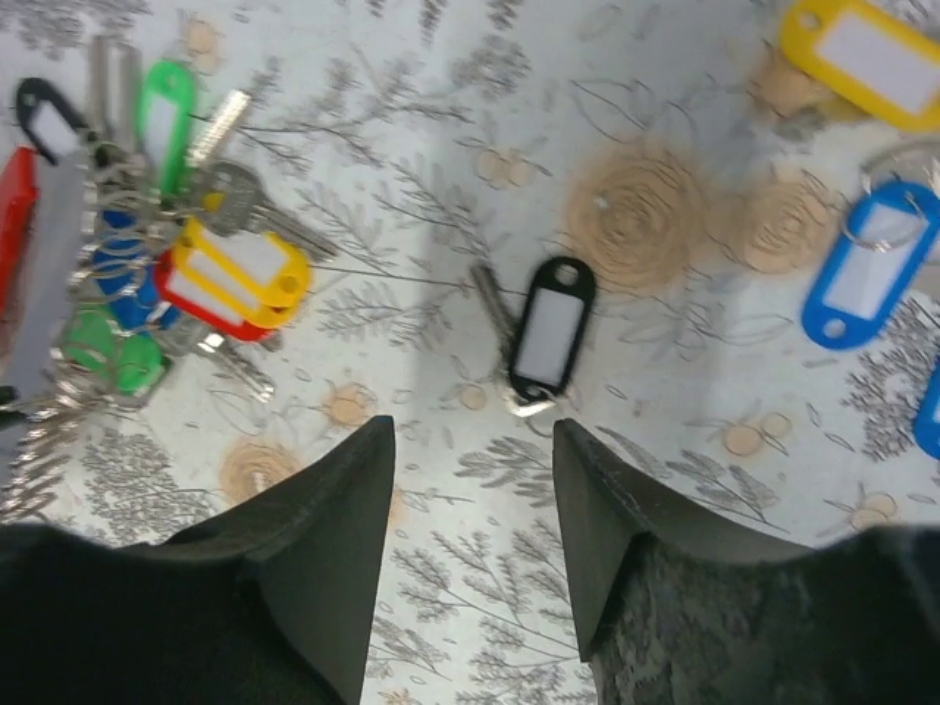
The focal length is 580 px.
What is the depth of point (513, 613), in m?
0.220
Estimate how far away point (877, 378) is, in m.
0.169
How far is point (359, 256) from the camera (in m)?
0.194
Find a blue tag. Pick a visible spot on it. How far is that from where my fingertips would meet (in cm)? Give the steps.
Where the fingertips would meet: pixel (472, 431), depth ~ 14.9 cm
Blue tag: pixel (859, 285), depth ~ 16.0 cm
Ahead = object depth - fingertip depth = 16.0 - 14.9 = 1.1 cm
Right of the fingertips ~ 10.9 cm
Down from the fingertips ~ -3.9 cm
Straight-line distance = sqrt(ahead**2 + right**2 + down**2) = sqrt(1.1**2 + 10.9**2 + (-3.9)**2) = 11.6 cm
